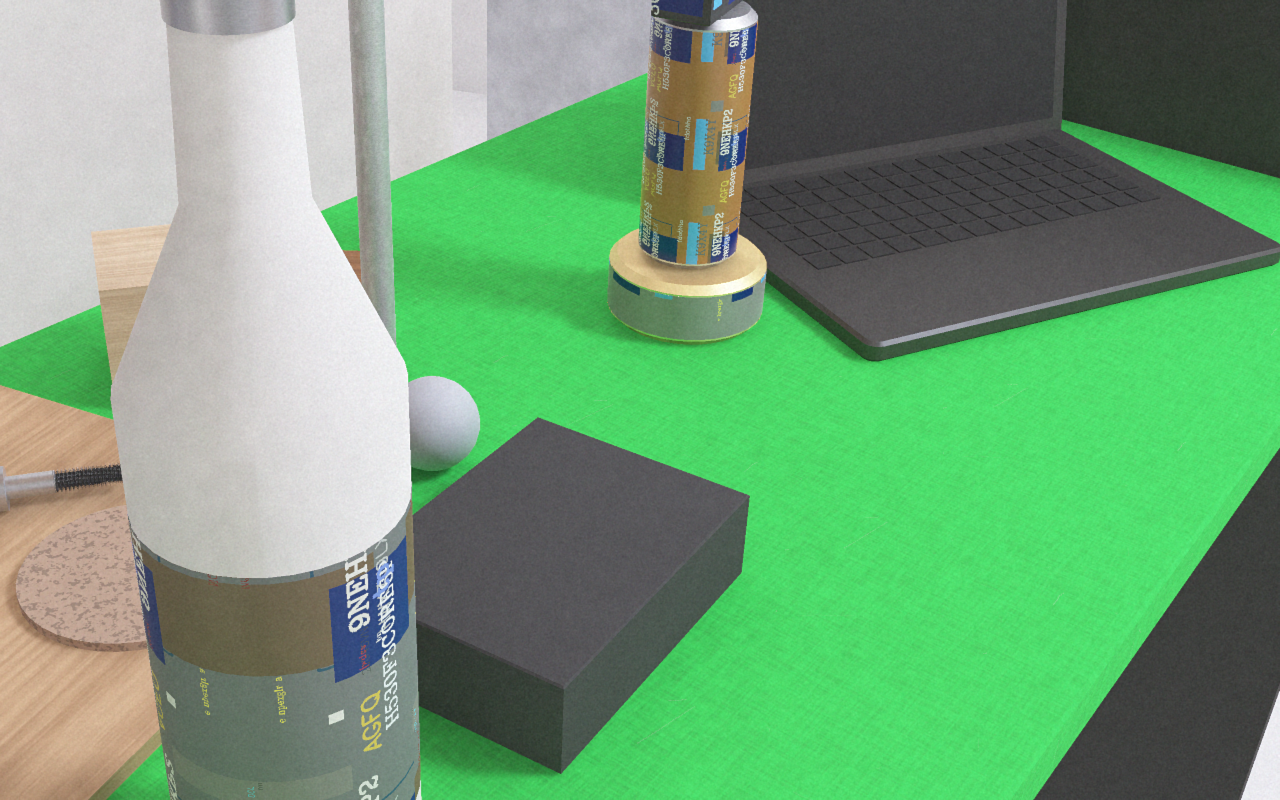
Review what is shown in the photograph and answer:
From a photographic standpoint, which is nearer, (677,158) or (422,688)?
(422,688)

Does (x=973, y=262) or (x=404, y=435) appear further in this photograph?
(x=973, y=262)

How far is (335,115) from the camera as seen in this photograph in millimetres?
1393

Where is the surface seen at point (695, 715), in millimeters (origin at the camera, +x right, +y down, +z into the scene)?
(21, 117, 574)

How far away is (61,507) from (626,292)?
0.303 m

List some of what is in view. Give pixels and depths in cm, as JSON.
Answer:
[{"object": "laptop", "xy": [950, 178], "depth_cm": 99.2}, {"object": "box", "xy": [563, 585], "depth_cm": 57.0}]

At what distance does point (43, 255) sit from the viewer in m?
1.186

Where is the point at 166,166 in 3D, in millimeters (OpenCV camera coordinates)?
(-385, -190, 1255)

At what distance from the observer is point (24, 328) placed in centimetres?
119.5

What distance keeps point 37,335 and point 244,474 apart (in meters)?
0.466

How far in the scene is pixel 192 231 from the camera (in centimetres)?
36.8

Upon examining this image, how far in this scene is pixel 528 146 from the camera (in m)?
1.034

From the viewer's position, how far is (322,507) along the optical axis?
388 millimetres

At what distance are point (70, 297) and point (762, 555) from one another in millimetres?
768

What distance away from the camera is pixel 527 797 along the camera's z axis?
1.753 ft

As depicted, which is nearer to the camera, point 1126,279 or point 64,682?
point 64,682

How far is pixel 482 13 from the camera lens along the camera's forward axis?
2953 mm

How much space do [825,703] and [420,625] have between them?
0.512 ft
